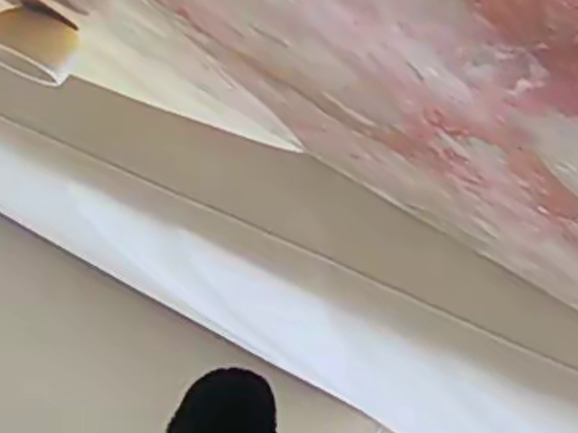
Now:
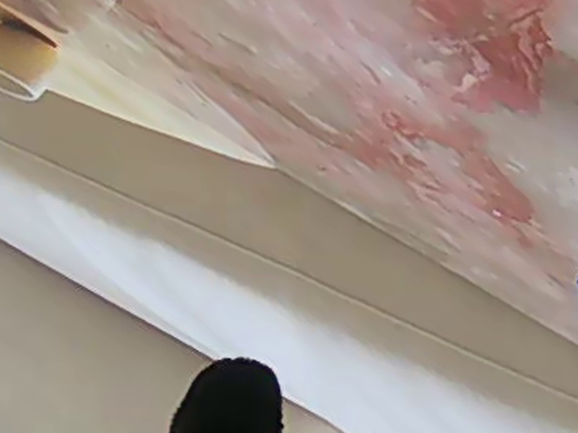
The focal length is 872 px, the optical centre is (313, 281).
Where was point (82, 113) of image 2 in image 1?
[109, 102]
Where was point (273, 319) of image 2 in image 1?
[304, 307]
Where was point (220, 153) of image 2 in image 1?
[248, 138]
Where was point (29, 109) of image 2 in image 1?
[54, 95]
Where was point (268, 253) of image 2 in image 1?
[300, 241]
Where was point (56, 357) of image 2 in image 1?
[87, 348]
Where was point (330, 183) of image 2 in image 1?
[364, 171]
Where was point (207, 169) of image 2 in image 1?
[236, 155]
